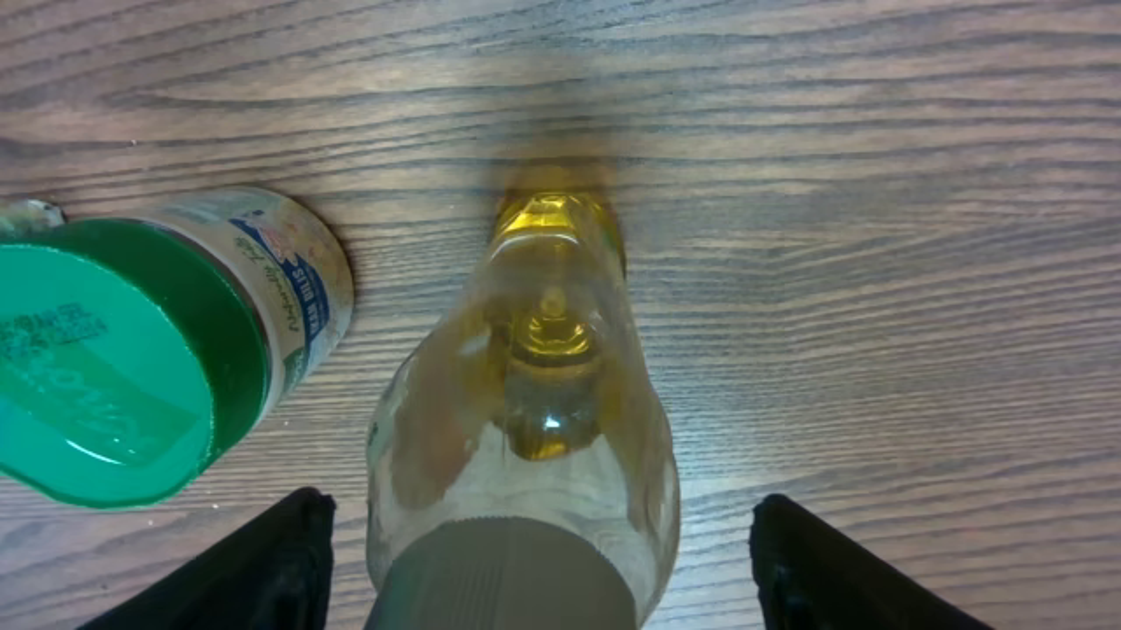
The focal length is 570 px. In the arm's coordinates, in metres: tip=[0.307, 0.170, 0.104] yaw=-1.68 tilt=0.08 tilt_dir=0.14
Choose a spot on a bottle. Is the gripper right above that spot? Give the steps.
Bottle: at (528, 499)
Going straight down, the gripper lands at: (563, 301)
Error right in the picture ≈ -0.002 m
Error up in the picture ≈ 0.022 m, after correcting for the viewing angle (in raw pixels, the point is below the landing spot)
Picture right, in the arm's axes = (cos(yaw), sin(yaw)) = (cos(-1.68), sin(-1.68)) = (-0.109, -0.994)
Picture up, in the arm's axes = (-sin(yaw), cos(yaw)) = (0.994, -0.109)
Move = error right * picture right + error up * picture up = -0.002 * (-0.109, -0.994) + 0.022 * (0.994, -0.109) = (0.022, 0.000) m
Goal = tip + move = (0.307, 0.170) + (0.022, 0.000) = (0.329, 0.170) m
Distance to move = sqrt(0.022^2 + 0.000^2) = 0.022 m
Lined up (within 0.02 m)? 0.022 >= 0.02, so no
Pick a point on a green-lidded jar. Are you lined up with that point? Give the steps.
Green-lidded jar: at (177, 305)
Going straight down, the gripper lands at: (563, 301)
Error right in the picture ≈ -0.084 m
Error up in the picture ≈ 0.023 m
Picture right, in the arm's axes = (cos(yaw), sin(yaw)) = (cos(-1.68), sin(-1.68)) = (-0.109, -0.994)
Picture up, in the arm's axes = (-sin(yaw), cos(yaw)) = (0.994, -0.109)
Move = error right * picture right + error up * picture up = -0.084 * (-0.109, -0.994) + 0.023 * (0.994, -0.109) = (0.032, 0.081) m
Goal = tip + move = (0.307, 0.170) + (0.032, 0.081) = (0.339, 0.251) m
Distance to move = sqrt(0.032^2 + 0.081^2) = 0.087 m
Lined up (within 0.02 m)? 0.087 >= 0.02, so no
